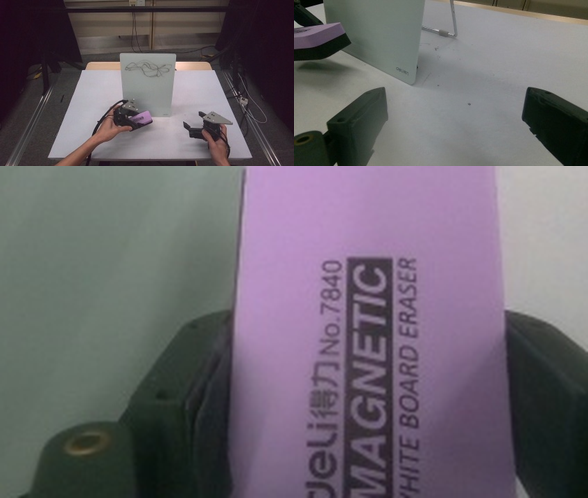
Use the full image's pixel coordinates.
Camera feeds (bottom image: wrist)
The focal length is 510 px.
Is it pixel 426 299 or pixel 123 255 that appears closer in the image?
pixel 426 299

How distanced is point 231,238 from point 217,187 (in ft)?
0.06

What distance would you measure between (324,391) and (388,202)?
0.04 metres

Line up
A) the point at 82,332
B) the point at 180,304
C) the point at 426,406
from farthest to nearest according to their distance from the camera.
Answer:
the point at 180,304 → the point at 82,332 → the point at 426,406

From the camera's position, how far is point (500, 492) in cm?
8.3

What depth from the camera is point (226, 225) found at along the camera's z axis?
148 millimetres

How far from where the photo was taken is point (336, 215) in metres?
0.09

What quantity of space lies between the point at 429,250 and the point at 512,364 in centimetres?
2.5

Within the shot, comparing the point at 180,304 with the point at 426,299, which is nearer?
the point at 426,299

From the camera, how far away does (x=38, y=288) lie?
3.99 inches

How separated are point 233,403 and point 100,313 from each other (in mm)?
47

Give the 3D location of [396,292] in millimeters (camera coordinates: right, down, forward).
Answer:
(18, -7, 89)

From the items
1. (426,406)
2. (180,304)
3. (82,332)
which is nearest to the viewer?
(426,406)

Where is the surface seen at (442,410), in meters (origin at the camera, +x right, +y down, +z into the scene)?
(0.025, 0.013, 0.086)

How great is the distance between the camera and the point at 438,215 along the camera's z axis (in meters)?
0.09

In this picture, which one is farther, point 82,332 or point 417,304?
point 82,332

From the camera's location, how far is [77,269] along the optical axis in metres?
0.11

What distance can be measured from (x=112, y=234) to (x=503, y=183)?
0.14 metres

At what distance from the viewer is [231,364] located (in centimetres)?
9.0

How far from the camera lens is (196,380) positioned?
77mm

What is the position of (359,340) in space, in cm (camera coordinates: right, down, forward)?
(1.1, 0.2, 8.8)

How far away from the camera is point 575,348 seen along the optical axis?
0.268ft

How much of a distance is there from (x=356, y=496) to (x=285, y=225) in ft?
0.16
